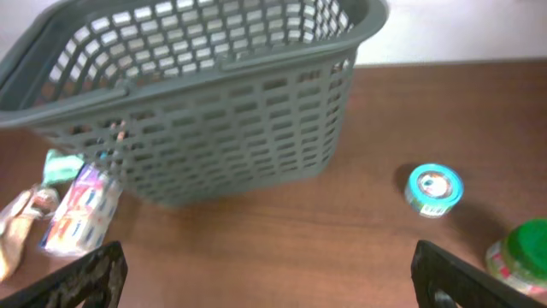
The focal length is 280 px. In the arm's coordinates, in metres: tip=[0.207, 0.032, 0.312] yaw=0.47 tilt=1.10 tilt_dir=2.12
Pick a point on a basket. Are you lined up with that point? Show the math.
Basket: pixel (189, 89)
Where the gripper would land if lowered vertically: below the picture
Error right in the picture ≈ -0.089 m
Error up in the picture ≈ 0.176 m
Picture right, in the arm's axes = (cos(yaw), sin(yaw)) = (cos(0.47), sin(0.47)) = (0.892, 0.453)
Picture up, in the arm's axes = (-sin(yaw), cos(yaw)) = (-0.453, 0.892)
Move = error right × picture right + error up × picture up = -0.089 × (0.892, 0.453) + 0.176 × (-0.453, 0.892) = (-0.159, 0.117) m
New position = tip + move = (0.207, 0.032) + (-0.159, 0.117) = (0.048, 0.149) m
Length of the move = √((-0.159)² + 0.117²) = 0.197 m
Lined up (within 0.02 m)? 0.197 ≥ 0.02, so no
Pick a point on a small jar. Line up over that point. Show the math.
Small jar: pixel (517, 255)
Where the gripper would land if lowered vertically: below the picture
Error right in the picture ≈ 0.243 m
Error up in the picture ≈ 0.074 m
Picture right, in the arm's axes = (cos(yaw), sin(yaw)) = (cos(0.47), sin(0.47)) = (0.892, 0.453)
Picture up, in the arm's axes = (-sin(yaw), cos(yaw)) = (-0.453, 0.892)
Move = error right × picture right + error up × picture up = 0.243 × (0.892, 0.453) + 0.074 × (-0.453, 0.892) = (0.183, 0.176) m
New position = tip + move = (0.207, 0.032) + (0.183, 0.176) = (0.390, 0.208) m
Length of the move = √(0.183² + 0.176²) = 0.254 m
Lined up before moving (within 0.02 m)? 0.254 ≥ 0.02, so no
